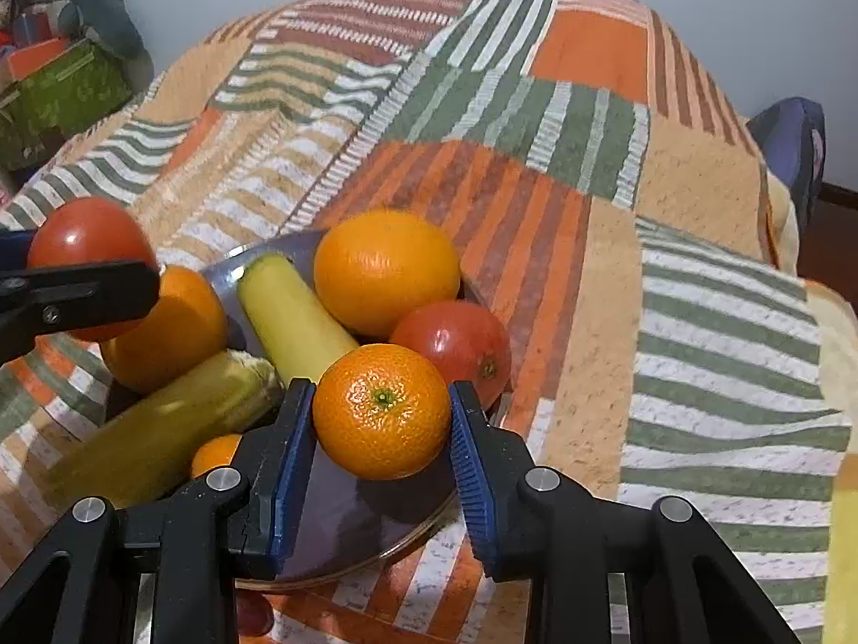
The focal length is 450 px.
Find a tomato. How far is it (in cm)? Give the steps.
Location: (457, 336)
Opposite edges: (416, 309), (509, 376)
Size in the image = sqrt((509 - 416)**2 + (376 - 309)**2) = 115 px
Actual size ~ 4.1 cm
Distance = focal length * actual size / size in the image = 450 * 4.1 / 115 = 16.0 cm
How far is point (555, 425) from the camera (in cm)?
16.8
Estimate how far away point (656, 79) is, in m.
0.35
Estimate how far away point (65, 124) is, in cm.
113.1
